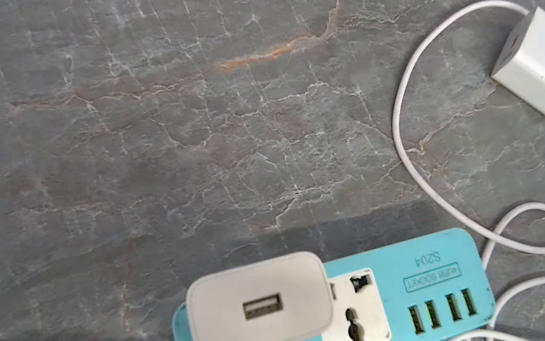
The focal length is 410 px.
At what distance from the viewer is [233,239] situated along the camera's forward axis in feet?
0.74

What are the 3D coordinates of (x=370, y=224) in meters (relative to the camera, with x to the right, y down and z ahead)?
(0.058, 0.031, 0.242)

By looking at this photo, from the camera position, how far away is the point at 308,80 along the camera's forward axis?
26.8 centimetres

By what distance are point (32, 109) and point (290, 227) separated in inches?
5.94

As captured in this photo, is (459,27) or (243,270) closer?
(243,270)

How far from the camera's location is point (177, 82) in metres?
0.25

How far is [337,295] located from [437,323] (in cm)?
5.5

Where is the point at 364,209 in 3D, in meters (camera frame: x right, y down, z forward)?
(0.055, 0.023, 0.244)

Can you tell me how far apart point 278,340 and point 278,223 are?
10.7 cm

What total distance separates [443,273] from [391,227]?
4.3 cm

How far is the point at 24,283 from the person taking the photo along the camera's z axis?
0.20 meters

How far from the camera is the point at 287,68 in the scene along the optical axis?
268mm

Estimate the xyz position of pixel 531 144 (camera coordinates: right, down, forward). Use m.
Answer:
(0.179, -0.016, 0.284)

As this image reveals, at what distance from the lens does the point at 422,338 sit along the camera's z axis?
7.63 inches

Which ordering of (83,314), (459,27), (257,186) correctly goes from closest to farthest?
(83,314), (257,186), (459,27)

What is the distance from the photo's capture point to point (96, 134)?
0.762ft

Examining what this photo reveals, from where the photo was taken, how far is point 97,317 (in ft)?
0.66

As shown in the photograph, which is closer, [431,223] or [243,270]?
[243,270]

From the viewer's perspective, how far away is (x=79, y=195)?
0.719 feet

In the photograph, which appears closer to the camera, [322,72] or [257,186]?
[257,186]

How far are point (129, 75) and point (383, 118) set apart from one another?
6.12 inches

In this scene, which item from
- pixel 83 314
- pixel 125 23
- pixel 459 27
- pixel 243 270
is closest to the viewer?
pixel 243 270

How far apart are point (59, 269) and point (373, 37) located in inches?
9.17
